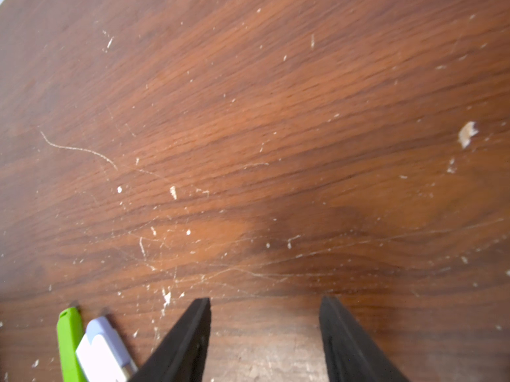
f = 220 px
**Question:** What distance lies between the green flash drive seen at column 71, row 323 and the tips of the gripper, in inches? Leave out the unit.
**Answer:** 7

